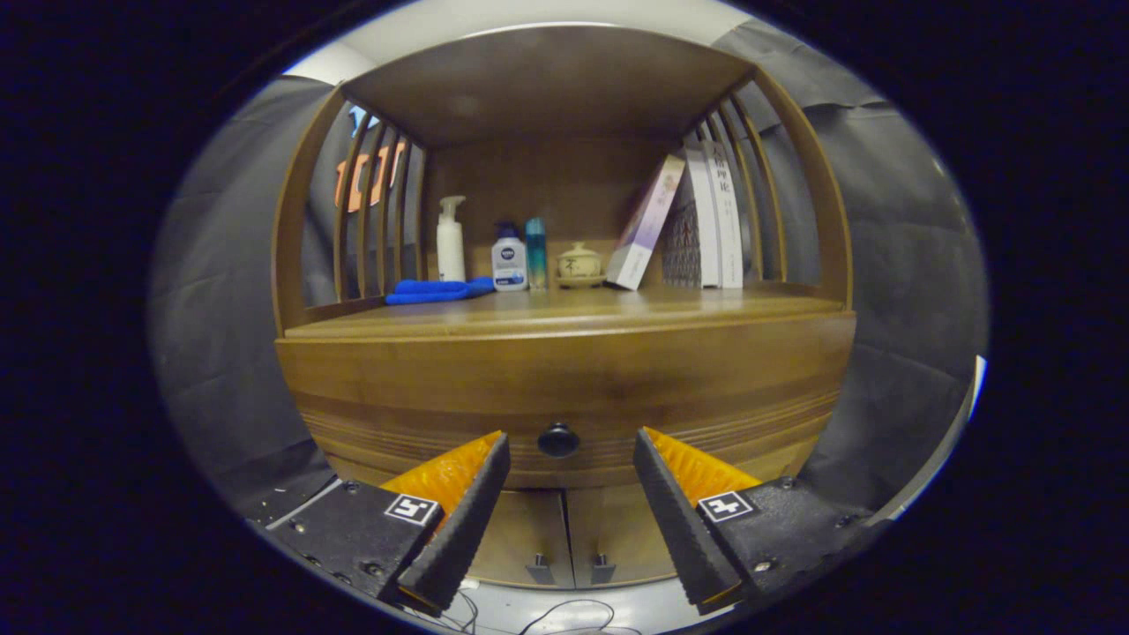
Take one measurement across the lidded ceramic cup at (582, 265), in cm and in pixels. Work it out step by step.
Real size: about 7.6 cm
Edge pixels: (557, 265), (605, 265)
Apparent size = 605 - 557 = 48 px
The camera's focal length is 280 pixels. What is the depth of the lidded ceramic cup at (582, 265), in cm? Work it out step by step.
Depth = focal length * real size / apparent size = 280 * 7.6 / 48 = 44.3 cm
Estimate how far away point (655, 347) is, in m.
0.18
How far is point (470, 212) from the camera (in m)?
0.49
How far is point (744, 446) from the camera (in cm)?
18.5
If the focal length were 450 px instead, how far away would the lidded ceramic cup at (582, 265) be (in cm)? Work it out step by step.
Depth = focal length * real size / apparent size = 450 * 7.6 / 48 = 71.2 cm
